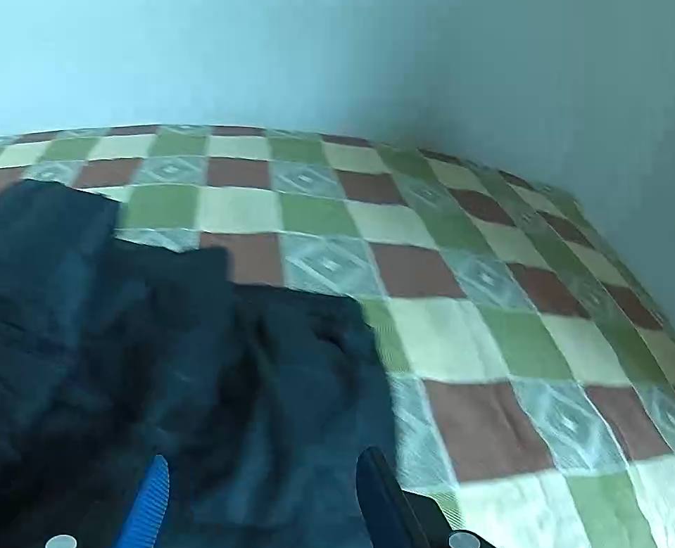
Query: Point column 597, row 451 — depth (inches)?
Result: 12.5
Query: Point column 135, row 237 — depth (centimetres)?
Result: 45.0
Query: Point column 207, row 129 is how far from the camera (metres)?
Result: 0.757
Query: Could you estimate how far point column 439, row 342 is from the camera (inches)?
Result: 15.7
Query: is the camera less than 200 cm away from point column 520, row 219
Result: yes
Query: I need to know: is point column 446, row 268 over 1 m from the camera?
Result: no
